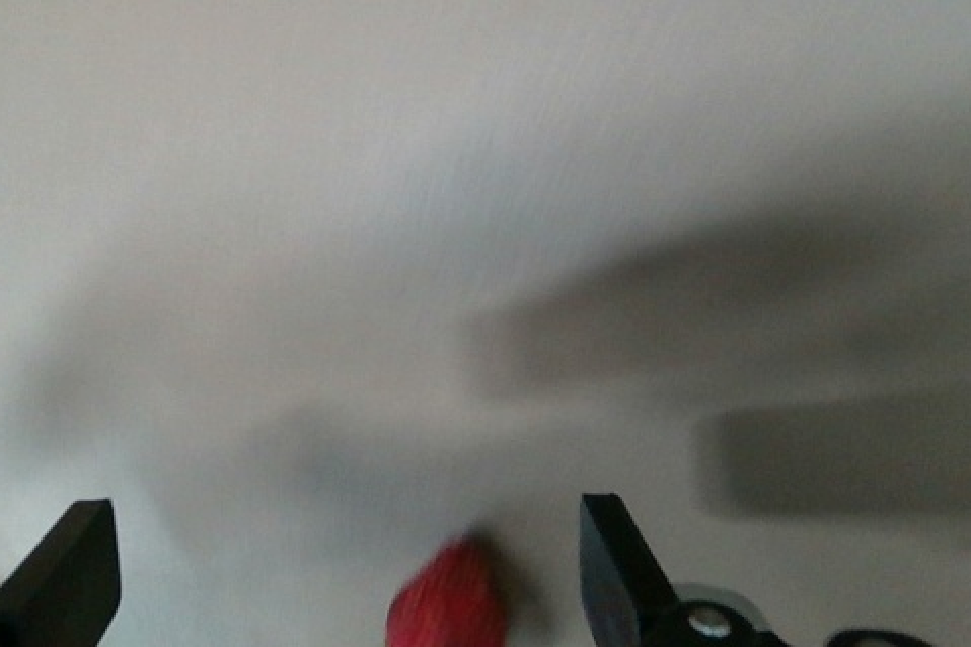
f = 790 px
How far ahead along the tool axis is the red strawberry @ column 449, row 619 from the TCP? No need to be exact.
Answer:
Around 2 cm.
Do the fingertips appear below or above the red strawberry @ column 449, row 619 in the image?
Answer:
Above.
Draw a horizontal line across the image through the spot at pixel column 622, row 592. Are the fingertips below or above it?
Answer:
Above.
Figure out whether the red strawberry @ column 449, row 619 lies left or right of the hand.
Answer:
Right.
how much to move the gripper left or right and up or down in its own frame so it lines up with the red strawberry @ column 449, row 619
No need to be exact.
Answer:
2 cm to the right, 4 cm down.
